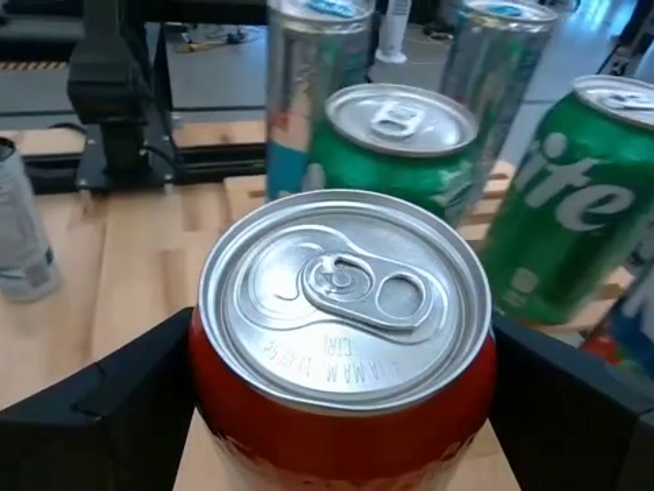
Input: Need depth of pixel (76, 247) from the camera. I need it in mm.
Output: Approx. 498 millimeters
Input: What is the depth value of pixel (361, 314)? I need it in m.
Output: Approx. 0.079 meters
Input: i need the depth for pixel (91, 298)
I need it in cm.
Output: Approx. 44.7 centimeters
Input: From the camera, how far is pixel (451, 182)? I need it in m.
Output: Approx. 0.153 meters
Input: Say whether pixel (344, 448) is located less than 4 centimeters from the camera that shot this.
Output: No
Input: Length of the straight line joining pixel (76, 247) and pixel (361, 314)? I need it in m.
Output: Approx. 0.513 meters
